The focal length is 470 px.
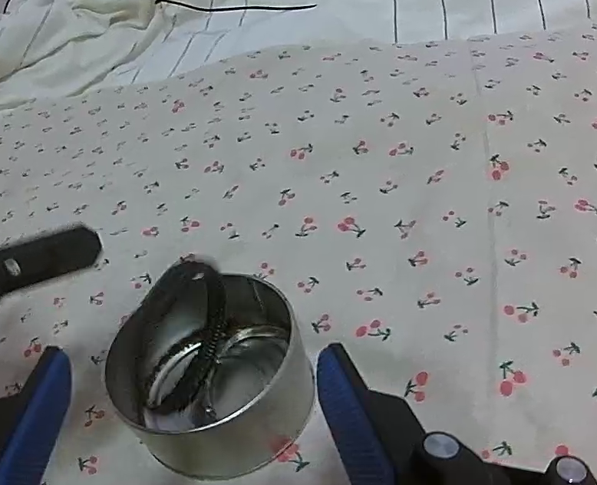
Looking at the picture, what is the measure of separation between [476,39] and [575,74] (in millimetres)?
132

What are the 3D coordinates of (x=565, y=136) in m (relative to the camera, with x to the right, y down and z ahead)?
(0.186, -0.068, 0.279)

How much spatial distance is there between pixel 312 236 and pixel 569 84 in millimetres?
229

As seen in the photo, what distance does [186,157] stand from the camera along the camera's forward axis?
1.319ft

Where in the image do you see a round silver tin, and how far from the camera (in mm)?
(239, 415), 181 mm

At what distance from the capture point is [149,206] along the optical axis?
0.368m

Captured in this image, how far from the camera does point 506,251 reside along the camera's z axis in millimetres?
245

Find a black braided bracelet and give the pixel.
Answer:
(204, 331)

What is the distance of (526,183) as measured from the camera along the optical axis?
0.889 ft

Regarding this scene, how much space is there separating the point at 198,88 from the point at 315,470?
41.4 centimetres

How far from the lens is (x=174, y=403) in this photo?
0.233 m

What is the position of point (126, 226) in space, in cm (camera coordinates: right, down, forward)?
(-13.5, -1.3, 35.7)

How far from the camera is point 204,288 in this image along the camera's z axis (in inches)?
9.89

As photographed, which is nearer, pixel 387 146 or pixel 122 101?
pixel 387 146

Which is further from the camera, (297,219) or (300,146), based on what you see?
(300,146)

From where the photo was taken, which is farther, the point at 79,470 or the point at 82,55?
the point at 82,55

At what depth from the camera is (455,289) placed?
0.790 feet

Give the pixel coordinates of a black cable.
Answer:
(235,8)

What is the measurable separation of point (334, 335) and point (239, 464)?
8.4 cm

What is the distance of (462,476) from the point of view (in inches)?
2.91
